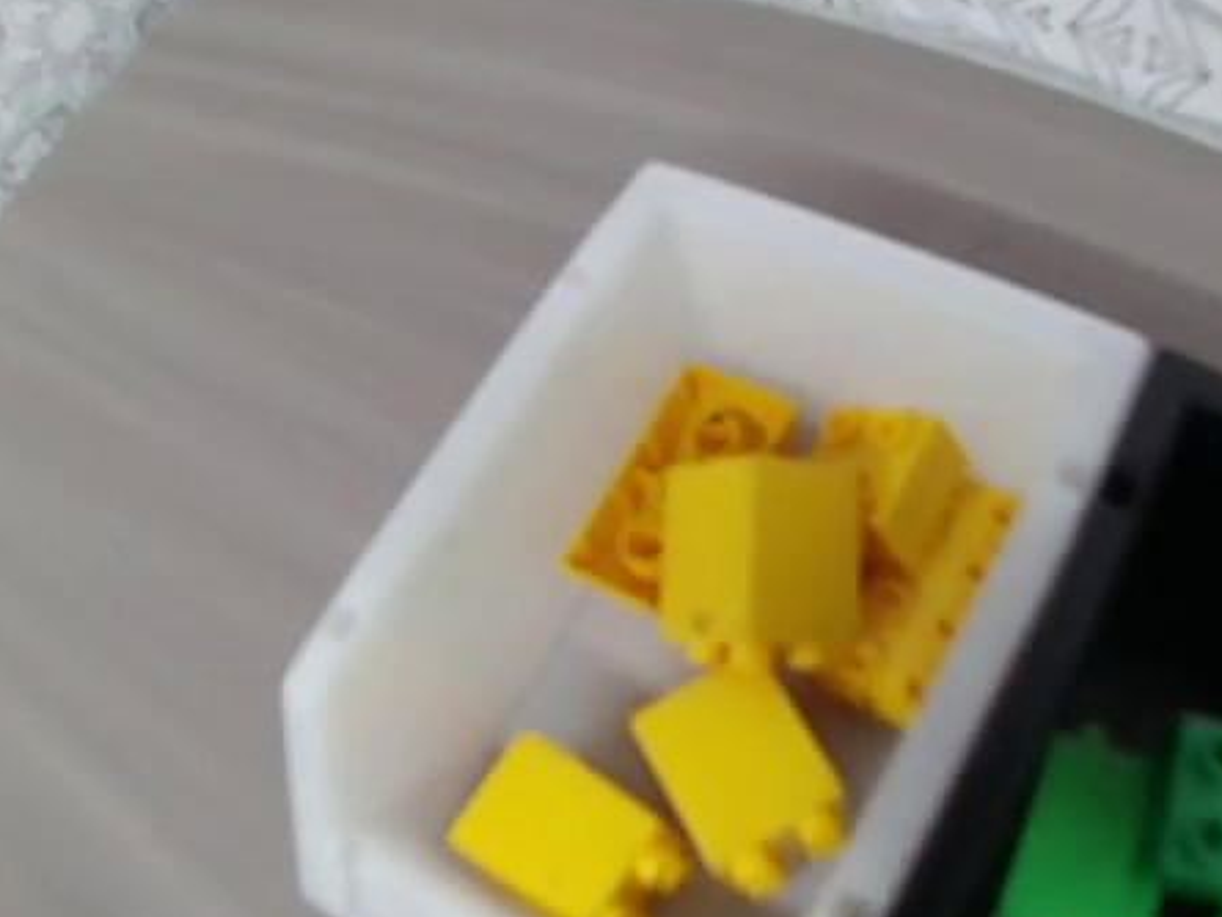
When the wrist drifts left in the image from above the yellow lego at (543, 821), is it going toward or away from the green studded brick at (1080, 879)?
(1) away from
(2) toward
1
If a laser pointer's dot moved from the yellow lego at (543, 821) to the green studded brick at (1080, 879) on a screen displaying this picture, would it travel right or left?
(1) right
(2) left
1
